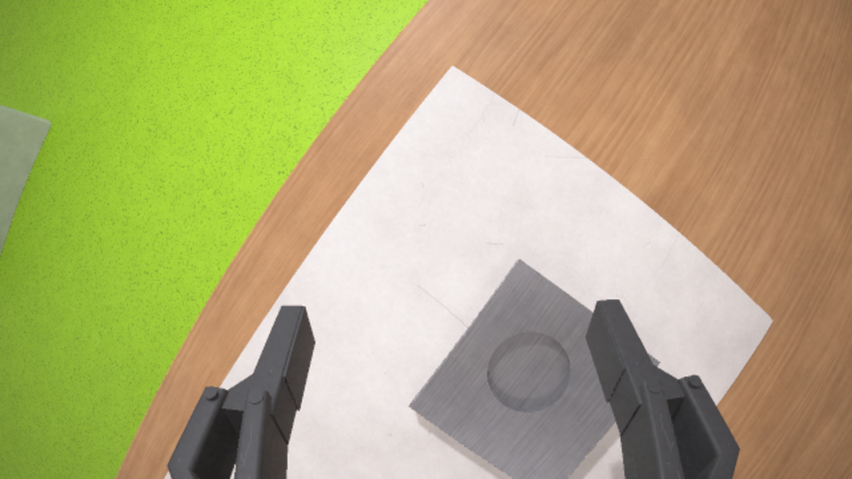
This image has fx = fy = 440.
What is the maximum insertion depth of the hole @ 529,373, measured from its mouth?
0.6 cm
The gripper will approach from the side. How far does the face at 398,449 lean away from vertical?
90°
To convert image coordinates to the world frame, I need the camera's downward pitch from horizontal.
80°
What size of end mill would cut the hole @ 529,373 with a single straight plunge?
4.3 cm
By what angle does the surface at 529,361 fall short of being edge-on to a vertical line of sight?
90°
